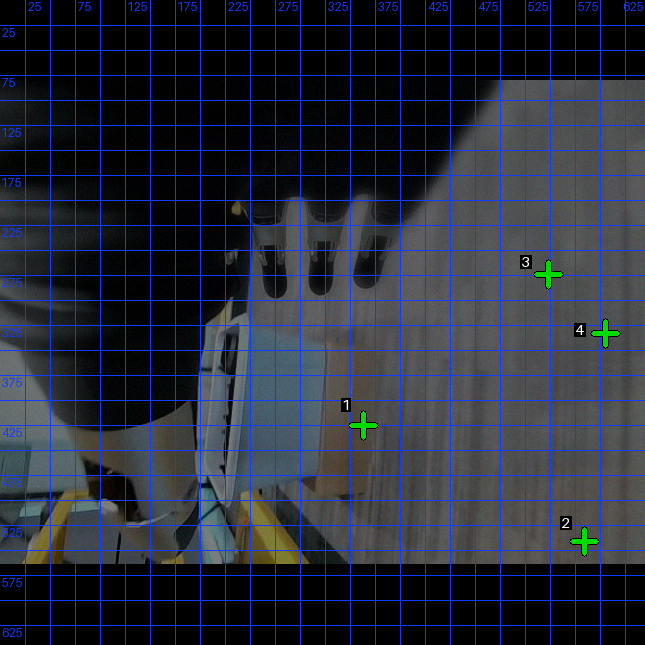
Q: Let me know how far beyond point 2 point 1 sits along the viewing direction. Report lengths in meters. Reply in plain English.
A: Estimated 0.409 m.
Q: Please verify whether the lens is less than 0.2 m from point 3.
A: No
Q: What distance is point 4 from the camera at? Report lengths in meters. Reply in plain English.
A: 0.397 m, roughly.
